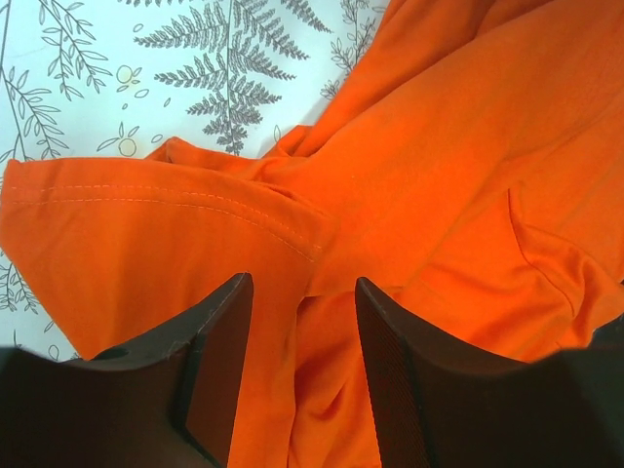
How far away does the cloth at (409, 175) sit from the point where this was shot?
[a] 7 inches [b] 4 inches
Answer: [a] 7 inches
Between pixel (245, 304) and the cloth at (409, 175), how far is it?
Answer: 4 inches
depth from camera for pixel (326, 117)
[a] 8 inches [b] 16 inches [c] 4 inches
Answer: [a] 8 inches
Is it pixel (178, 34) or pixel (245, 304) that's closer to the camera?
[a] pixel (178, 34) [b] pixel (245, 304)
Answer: [b] pixel (245, 304)
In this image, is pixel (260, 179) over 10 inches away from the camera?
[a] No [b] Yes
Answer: [a] No
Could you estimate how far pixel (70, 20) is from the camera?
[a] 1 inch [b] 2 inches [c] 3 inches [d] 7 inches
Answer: [d] 7 inches
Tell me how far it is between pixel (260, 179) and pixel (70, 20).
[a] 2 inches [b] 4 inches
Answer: [b] 4 inches
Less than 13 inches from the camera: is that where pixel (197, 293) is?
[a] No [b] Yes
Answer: [b] Yes
